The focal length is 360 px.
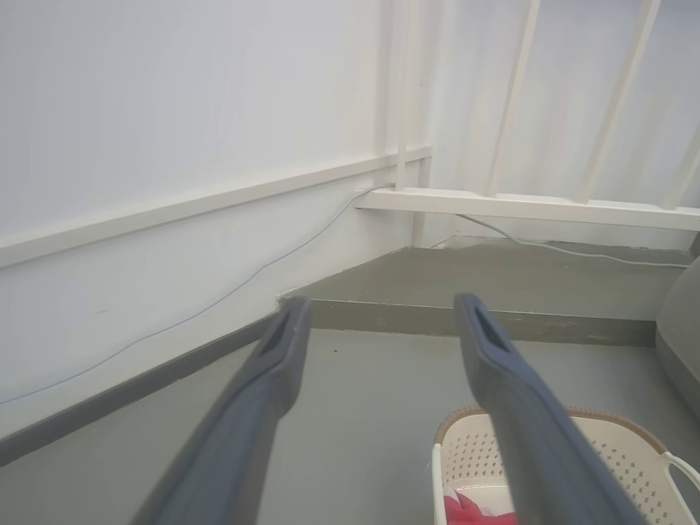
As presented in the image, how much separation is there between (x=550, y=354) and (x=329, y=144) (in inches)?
24.07

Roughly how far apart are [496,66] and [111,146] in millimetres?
815

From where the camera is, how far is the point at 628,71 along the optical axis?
0.561 meters

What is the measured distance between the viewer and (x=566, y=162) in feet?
3.003

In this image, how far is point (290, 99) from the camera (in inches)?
22.58

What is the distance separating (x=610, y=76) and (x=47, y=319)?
3.965ft

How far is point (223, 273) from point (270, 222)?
0.119 meters

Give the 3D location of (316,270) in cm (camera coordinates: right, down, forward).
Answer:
(-7.1, 1.6, 78.6)

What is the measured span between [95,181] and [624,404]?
0.900 meters

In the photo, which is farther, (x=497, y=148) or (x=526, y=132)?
(x=526, y=132)

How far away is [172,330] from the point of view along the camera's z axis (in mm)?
638

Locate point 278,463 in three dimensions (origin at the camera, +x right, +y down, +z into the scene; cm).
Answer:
(-10.6, 30.0, 55.0)

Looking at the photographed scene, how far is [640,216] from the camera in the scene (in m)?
0.702

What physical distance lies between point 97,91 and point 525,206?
0.737 meters

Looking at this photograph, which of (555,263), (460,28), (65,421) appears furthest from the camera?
(555,263)

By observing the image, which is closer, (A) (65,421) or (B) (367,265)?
(A) (65,421)

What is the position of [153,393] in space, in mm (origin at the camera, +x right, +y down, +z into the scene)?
(-347, 232, 670)

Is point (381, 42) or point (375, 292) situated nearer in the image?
point (381, 42)

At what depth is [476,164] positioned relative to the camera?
3.124ft

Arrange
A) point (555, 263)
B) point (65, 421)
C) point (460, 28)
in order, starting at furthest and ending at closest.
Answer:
1. point (555, 263)
2. point (460, 28)
3. point (65, 421)

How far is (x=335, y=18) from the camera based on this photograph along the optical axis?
0.555 metres

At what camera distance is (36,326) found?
50.6cm

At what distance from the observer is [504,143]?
676 mm
